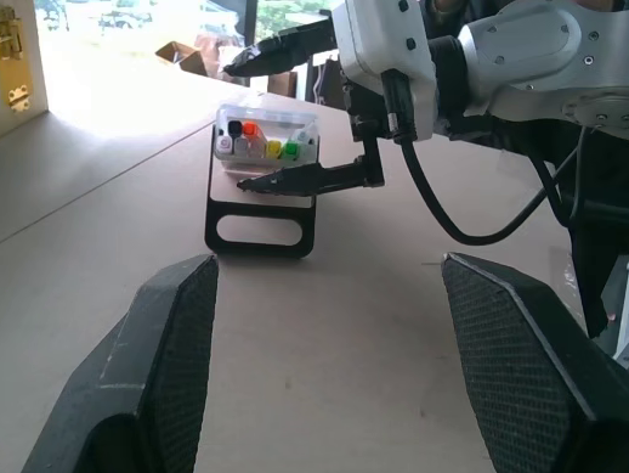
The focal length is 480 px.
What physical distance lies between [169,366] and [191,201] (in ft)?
1.082

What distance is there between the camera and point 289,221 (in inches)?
14.44

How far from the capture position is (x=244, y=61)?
310 mm

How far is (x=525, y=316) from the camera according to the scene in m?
0.073

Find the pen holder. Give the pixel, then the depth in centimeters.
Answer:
(265, 148), 31.6 centimeters

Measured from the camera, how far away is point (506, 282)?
80 millimetres

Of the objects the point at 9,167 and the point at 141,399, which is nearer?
the point at 141,399

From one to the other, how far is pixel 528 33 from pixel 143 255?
0.857 feet

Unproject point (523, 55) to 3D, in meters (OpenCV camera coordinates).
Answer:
(0.111, -0.096, 0.262)

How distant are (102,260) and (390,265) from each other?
0.645ft

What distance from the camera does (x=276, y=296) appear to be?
299 mm

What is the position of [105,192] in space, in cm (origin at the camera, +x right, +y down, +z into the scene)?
(-16.6, -3.5, 37.0)

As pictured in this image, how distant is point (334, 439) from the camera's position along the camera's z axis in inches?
8.59

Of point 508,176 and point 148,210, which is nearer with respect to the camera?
point 148,210

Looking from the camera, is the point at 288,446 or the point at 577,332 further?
the point at 288,446

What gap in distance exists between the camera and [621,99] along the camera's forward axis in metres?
0.262

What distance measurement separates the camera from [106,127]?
474 millimetres

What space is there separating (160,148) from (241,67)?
0.174 meters
